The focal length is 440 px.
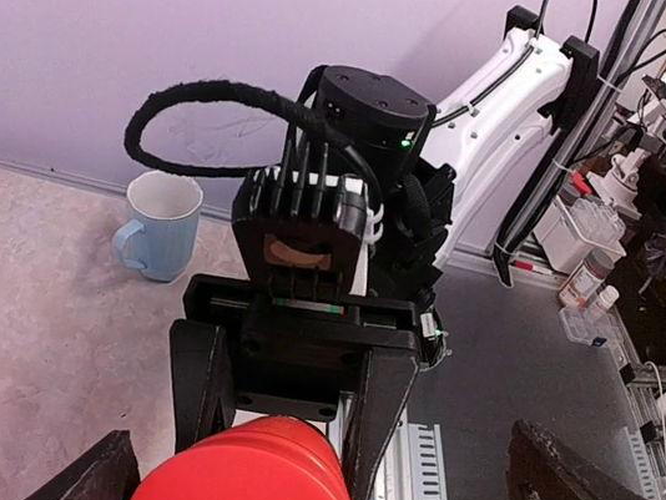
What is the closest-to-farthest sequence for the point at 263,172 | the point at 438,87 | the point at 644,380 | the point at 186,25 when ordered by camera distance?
the point at 263,172
the point at 186,25
the point at 438,87
the point at 644,380

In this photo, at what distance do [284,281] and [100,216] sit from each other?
48.8 cm

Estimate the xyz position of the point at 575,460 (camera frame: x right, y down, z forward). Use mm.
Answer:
(49, 42, 72)

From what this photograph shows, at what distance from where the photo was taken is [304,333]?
0.551 ft

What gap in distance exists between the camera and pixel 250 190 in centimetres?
11.2

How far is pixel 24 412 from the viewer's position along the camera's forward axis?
0.327m

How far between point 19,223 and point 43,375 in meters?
0.231

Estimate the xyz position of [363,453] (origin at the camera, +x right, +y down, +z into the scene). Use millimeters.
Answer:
(11, 71, 142)

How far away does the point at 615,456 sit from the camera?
490 mm

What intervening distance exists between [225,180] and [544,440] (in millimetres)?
599

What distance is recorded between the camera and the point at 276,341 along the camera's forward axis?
169mm

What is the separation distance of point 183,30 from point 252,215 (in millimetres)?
496

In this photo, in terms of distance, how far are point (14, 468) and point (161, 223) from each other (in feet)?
0.917

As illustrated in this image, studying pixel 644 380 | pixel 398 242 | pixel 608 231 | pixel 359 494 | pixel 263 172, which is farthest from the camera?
pixel 608 231

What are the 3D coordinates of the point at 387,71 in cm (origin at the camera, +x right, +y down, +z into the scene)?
(7.1, -22.9, 53.5)

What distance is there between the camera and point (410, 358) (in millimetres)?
159

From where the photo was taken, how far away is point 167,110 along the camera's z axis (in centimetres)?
56.9

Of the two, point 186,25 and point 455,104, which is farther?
point 186,25

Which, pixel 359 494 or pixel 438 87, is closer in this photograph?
pixel 359 494

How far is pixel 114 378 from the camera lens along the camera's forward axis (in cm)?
39.1

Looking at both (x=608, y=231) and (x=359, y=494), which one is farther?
(x=608, y=231)

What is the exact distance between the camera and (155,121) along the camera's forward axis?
0.580 metres
